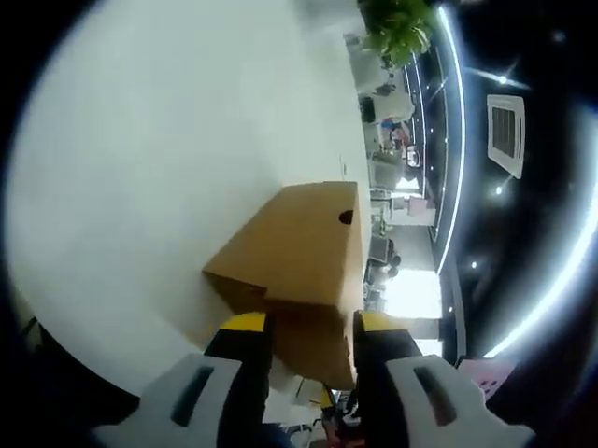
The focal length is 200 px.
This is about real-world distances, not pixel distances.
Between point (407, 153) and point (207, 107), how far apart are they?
3616mm

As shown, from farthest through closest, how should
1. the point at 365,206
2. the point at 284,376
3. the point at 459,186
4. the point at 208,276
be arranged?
the point at 459,186, the point at 365,206, the point at 284,376, the point at 208,276

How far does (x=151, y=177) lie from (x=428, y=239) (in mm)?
5934

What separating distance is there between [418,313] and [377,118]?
4.048 m

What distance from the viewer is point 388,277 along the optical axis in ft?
12.221

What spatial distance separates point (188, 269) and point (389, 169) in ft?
8.548

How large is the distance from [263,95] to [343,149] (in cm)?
37.6

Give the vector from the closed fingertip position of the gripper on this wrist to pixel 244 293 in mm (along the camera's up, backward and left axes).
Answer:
(4, -3, 43)

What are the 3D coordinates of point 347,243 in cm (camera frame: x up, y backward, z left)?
(-1.0, -12.8, -2.4)

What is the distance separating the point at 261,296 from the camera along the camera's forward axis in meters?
0.119

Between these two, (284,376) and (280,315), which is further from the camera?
(284,376)

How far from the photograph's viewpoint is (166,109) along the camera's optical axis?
9.0 centimetres

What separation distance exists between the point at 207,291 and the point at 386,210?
401.0 cm

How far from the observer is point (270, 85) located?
0.196m

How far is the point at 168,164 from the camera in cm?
10.3

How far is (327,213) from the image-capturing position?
0.523 ft

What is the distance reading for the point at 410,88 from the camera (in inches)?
160.97

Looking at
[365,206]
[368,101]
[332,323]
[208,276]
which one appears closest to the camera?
[332,323]

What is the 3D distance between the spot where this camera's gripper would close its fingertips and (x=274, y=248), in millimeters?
44

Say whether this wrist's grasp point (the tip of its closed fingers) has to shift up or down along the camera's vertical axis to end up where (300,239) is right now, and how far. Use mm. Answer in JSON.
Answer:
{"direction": "up", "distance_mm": 42}

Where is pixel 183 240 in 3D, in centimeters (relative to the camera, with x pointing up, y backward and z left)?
(-0.9, -11.9, 8.9)

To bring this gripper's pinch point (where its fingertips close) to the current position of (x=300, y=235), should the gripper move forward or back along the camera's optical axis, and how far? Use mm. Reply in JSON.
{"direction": "forward", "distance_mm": 21}

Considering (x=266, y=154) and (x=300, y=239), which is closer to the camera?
(x=300, y=239)

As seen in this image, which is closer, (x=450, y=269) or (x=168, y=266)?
(x=168, y=266)

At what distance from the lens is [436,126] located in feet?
13.632

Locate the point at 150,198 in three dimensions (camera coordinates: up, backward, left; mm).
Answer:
(18, -93, 99)

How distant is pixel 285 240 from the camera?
0.144 metres
